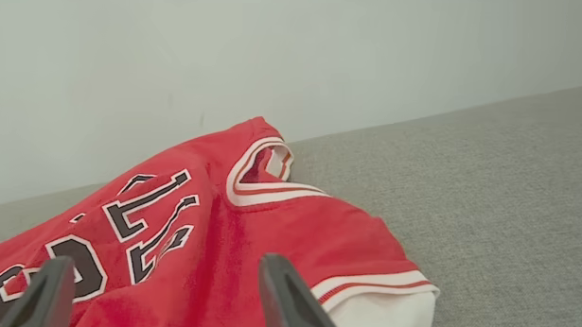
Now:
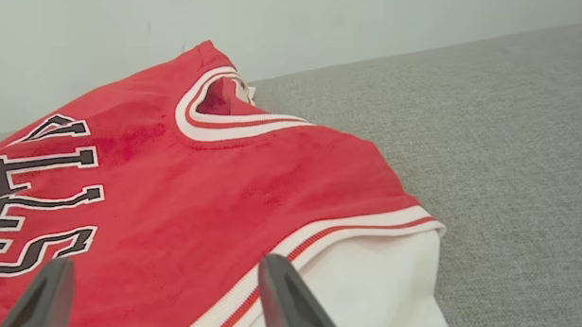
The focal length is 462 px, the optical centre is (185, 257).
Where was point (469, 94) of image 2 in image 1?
[459, 162]
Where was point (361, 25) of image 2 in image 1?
[364, 93]
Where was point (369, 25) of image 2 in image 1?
[371, 94]
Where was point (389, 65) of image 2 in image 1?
[388, 135]
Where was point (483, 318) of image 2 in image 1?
out of view
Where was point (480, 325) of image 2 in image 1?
out of view
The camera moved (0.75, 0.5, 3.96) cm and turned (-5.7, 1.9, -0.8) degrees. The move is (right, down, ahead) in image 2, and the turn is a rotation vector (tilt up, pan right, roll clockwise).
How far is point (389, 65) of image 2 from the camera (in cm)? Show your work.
In image 1: (388, 135)
Lens distortion: small
Without the rotation = (388, 135) rotated by (5.7, -1.9, 0.8) degrees = (378, 89)
Parallax in y = 89 - 65 = 24 px
Pixels from centre = 89 - 257 = -168 px
Depth = (focal length × move down - pixels from centre × move ahead) / parallax = (462 × 0.5 - (-168) × 3.96) / 24 = (231 - (-665.28)) / 24 = 896.28 / 24 = 37.3 cm
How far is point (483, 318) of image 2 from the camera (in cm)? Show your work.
In image 1: out of view, so can't triangulate
Estimated depth ≈ 16.5 cm
